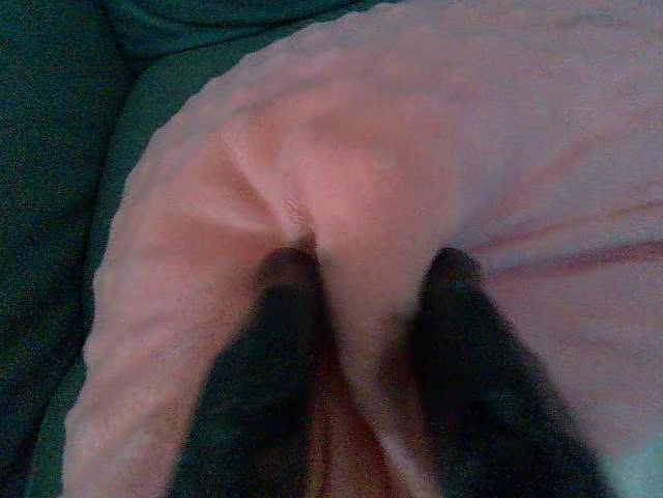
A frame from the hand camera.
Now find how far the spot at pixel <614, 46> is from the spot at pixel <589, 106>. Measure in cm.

about 3 centimetres

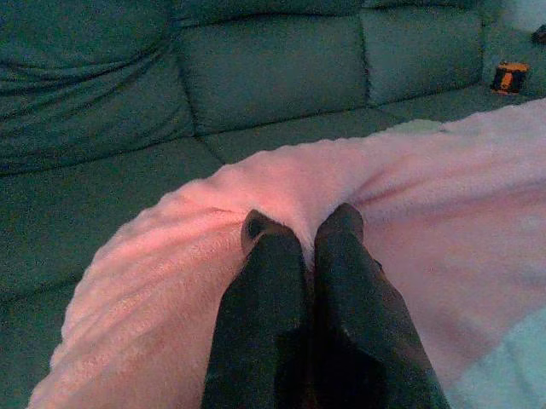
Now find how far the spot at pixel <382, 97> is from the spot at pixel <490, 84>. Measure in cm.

about 45 centimetres

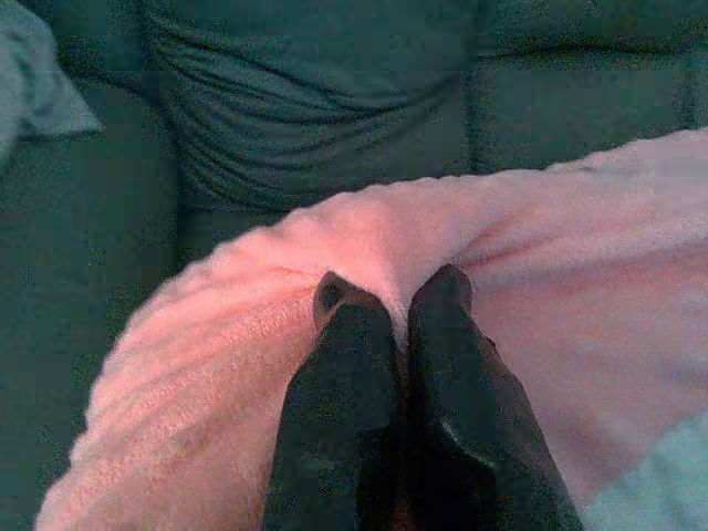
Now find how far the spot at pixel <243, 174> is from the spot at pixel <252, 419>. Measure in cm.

about 59 centimetres

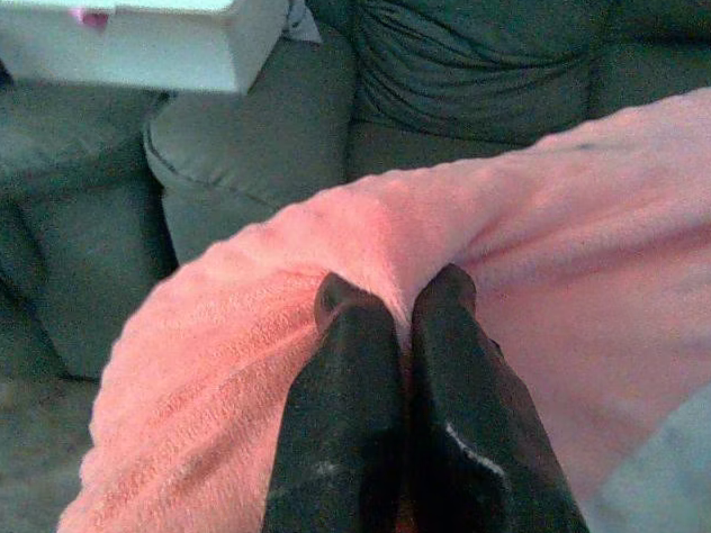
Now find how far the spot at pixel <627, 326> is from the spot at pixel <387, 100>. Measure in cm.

about 86 centimetres

